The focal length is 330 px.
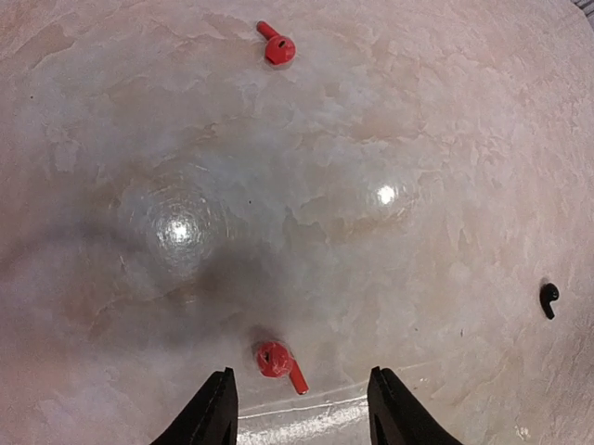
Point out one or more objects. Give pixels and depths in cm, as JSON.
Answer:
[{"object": "red earbud", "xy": [277, 362], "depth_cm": 13.6}]

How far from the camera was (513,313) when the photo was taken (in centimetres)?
19.4

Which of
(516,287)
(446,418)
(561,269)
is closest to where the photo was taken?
(446,418)

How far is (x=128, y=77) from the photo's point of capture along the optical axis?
14.4cm

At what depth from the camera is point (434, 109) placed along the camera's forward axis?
7.58 inches

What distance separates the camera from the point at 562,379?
209mm

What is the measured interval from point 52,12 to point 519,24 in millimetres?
418

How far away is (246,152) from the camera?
0.513ft

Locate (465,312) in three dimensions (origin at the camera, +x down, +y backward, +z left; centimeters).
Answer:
(5.6, -18.1, -10.4)

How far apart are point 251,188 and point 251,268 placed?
38 mm

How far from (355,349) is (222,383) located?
9.4 centimetres

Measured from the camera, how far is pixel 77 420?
117 millimetres

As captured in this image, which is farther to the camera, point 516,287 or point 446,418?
point 516,287

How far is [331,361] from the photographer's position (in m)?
0.155

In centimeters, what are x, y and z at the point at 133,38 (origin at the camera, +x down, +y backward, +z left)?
(-10.3, -14.7, 9.2)

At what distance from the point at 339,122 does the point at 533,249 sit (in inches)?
7.01

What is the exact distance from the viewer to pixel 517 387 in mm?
190

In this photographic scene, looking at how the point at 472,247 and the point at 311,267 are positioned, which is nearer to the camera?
the point at 311,267
